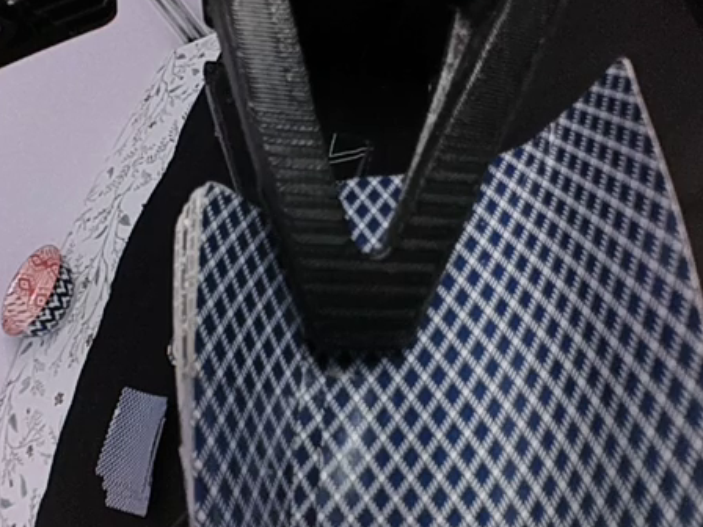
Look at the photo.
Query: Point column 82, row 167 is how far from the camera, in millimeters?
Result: 696
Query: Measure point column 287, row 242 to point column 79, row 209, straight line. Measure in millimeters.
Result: 726
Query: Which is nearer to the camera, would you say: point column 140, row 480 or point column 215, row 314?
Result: point column 215, row 314
